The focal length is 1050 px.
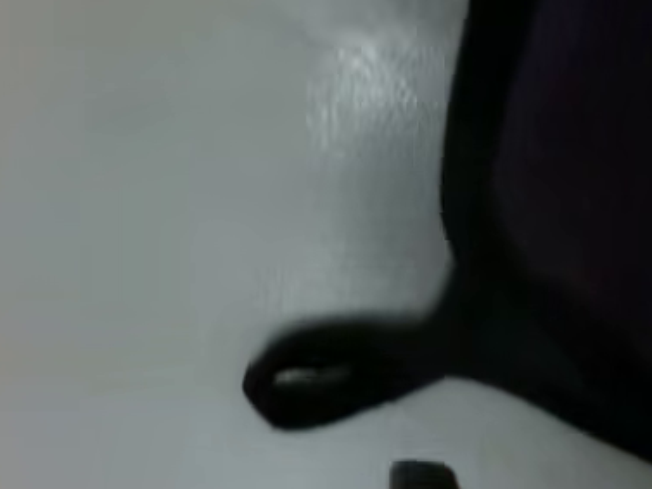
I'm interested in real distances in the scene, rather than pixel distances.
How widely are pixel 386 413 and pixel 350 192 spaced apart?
0.160 feet

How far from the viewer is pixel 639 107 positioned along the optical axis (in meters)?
0.20

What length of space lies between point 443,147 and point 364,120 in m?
0.02

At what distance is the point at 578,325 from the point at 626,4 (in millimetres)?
61

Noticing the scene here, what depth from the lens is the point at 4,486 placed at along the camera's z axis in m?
0.23

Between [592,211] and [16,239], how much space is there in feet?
0.39

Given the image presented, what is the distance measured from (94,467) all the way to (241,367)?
0.04 meters

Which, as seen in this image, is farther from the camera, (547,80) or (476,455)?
(476,455)

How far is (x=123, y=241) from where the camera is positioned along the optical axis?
0.726 ft

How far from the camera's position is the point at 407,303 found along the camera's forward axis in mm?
221

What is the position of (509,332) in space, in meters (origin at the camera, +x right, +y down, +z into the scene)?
(0.037, 0.018, 0.213)

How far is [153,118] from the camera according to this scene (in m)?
0.22

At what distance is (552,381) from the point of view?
21.3cm

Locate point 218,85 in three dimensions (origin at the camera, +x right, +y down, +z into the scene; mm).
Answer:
(-22, -33, 215)

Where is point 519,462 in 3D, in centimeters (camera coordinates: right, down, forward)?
(4.1, 4.7, 22.7)

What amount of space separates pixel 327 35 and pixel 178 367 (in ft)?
0.25

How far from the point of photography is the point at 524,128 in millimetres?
196

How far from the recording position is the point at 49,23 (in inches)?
8.42

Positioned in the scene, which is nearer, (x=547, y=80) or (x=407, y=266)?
(x=547, y=80)

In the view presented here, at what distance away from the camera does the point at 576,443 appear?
0.23 meters
